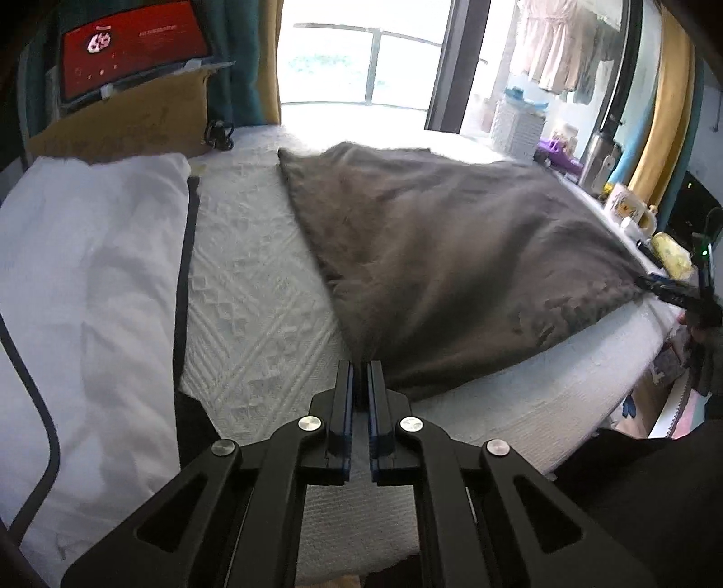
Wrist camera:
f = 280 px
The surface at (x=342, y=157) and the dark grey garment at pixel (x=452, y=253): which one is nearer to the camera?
the dark grey garment at pixel (x=452, y=253)
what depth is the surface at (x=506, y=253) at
approx. 223 millimetres
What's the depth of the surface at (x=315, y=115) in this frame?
approx. 1575 millimetres
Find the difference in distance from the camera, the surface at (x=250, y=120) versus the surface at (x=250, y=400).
approx. 275 millimetres
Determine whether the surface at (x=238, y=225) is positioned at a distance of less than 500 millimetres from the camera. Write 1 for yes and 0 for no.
1
